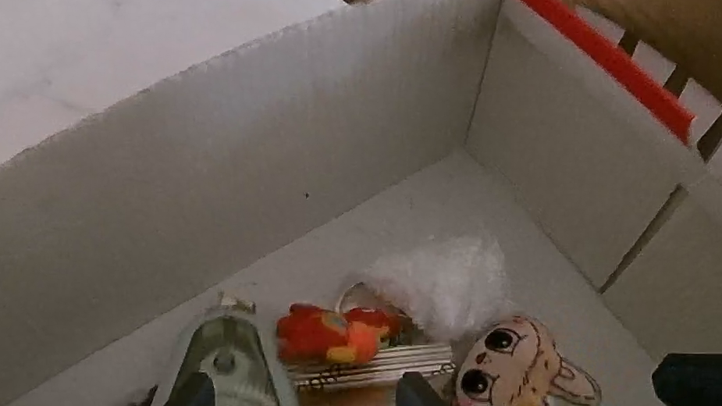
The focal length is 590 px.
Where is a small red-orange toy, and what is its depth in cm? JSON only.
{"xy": [310, 333], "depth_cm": 20.3}
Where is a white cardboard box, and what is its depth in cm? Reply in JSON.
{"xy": [453, 105], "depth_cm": 25.0}
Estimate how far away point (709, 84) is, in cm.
38.2
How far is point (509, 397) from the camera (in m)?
0.192
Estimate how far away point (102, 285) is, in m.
0.206
